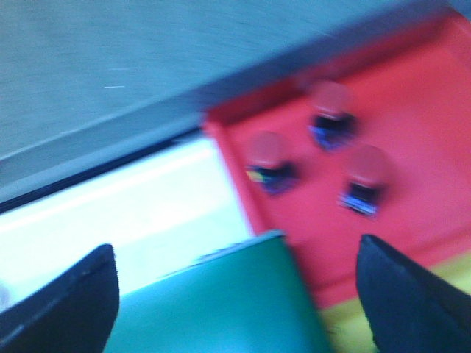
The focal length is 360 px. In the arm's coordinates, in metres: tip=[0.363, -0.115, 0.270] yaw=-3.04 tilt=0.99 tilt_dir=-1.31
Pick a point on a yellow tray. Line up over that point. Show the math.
Yellow tray: pixel (349, 327)
Going straight down, the gripper lands at: (300, 347)
Error right in the picture ≈ 0.036 m
Error up in the picture ≈ 0.022 m
Picture right, in the arm's axes = (cos(yaw), sin(yaw)) = (cos(-3.04), sin(-3.04)) = (-0.995, -0.101)
Picture up, in the arm's axes = (-sin(yaw), cos(yaw)) = (0.101, -0.995)
Move = error right × picture right + error up × picture up = 0.036 × (-0.995, -0.101) + 0.022 × (0.101, -0.995) = (-0.034, -0.026) m
Target = tip + move = (0.363, -0.115) + (-0.034, -0.026) = (0.329, -0.141) m
Distance to move = √((-0.034)² + (-0.026)²) = 0.043 m
Lined up already (within 0.02 m)? 0.043 ≥ 0.02, so no
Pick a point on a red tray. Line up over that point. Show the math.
Red tray: pixel (419, 132)
Going straight down, the gripper lands at: (300, 347)
Error right in the picture ≈ 0.146 m
Error up in the picture ≈ 0.206 m
Picture right, in the arm's axes = (cos(yaw), sin(yaw)) = (cos(-3.04), sin(-3.04)) = (-0.995, -0.101)
Picture up, in the arm's axes = (-sin(yaw), cos(yaw)) = (0.101, -0.995)
Move = error right × picture right + error up × picture up = 0.146 × (-0.995, -0.101) + 0.206 × (0.101, -0.995) = (-0.124, -0.220) m
Target = tip + move = (0.363, -0.115) + (-0.124, -0.220) = (0.239, -0.335) m
Distance to move = √((-0.124)² + (-0.220)²) = 0.253 m
Lined up already (within 0.02 m)? 0.253 ≥ 0.02, so no
